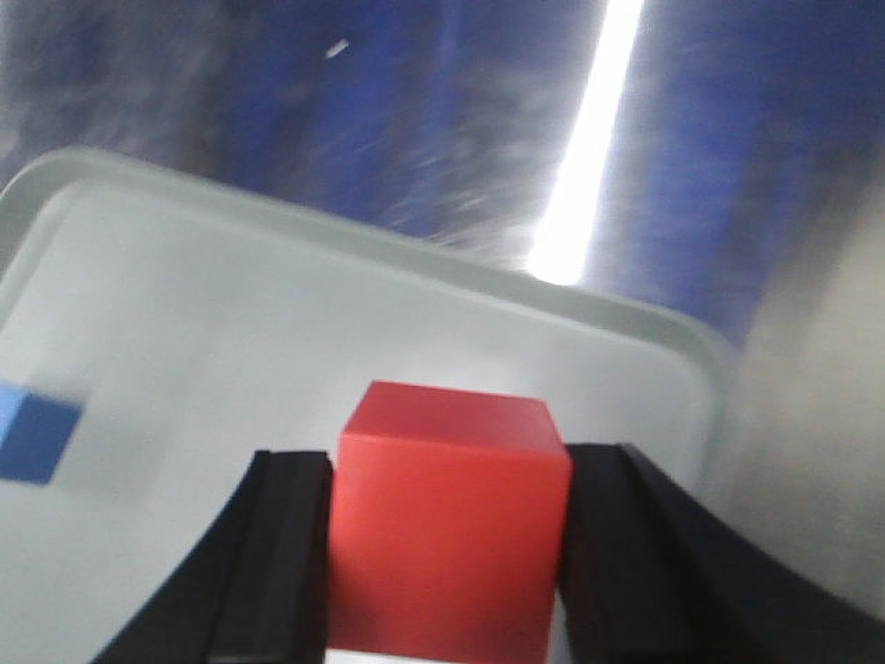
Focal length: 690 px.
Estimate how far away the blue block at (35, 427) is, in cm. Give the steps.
Real span ≈ 3.7 cm
Opposite edges: (27, 480), (40, 396)
Span in pixels = √((40 - 27)² + (480 - 396)²) = 85 px
Distance from the camera = focal length × real span / span in pixels = 690 × 3.7 / 85 = 30.0 cm
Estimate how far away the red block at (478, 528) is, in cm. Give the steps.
Real span ≈ 3.3 cm
Opposite edges: (332, 511), (560, 538)
Span in pixels = √((560 - 332)² + (538 - 511)²) = 230 px
Distance from the camera = focal length × real span / span in pixels = 690 × 3.3 / 230 = 9.9 cm
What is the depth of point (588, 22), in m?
0.330
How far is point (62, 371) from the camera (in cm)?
31.8
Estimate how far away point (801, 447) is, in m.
0.253
